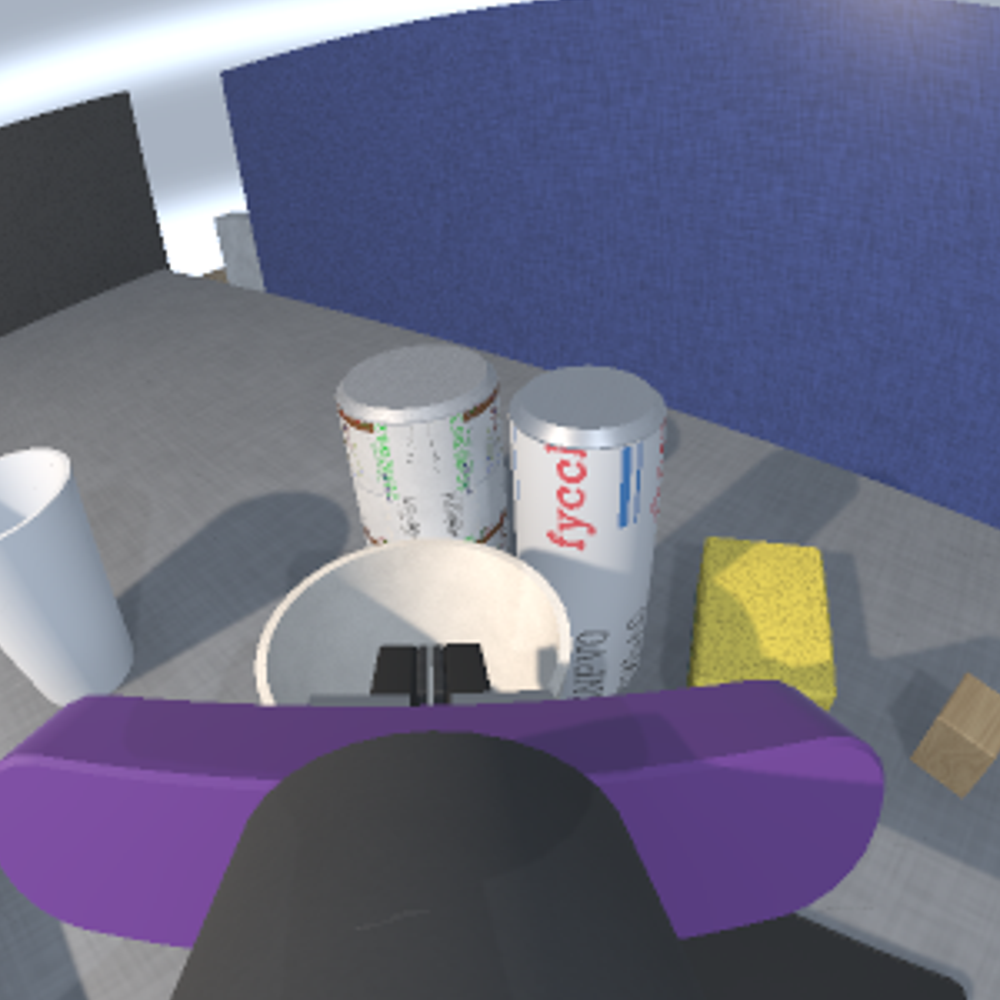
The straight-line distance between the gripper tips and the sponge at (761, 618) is 16.4cm.
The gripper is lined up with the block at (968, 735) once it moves 20.4cm to the right and 5.4cm down.
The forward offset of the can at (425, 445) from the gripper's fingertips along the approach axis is 12.5cm.
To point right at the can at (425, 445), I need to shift 0.1cm to the left and 4.8cm up.
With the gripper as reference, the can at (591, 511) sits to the right.
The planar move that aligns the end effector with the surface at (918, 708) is 21.6cm to the right and 6.3cm down.
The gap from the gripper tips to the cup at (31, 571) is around 18.5cm.
